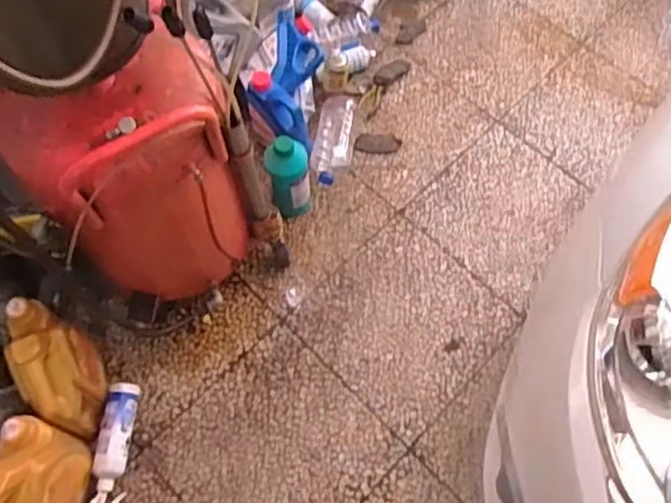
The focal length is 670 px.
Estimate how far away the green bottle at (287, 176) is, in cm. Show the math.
Endpoints: (283, 135), (289, 219)
True size ≈ 19.7 cm
Apparent size = √((289 - 283)² + (219 - 135)²) = 84 px
Depth = focal length · true size / apparent size = 670 · 19.7 / 84 = 157.1 cm
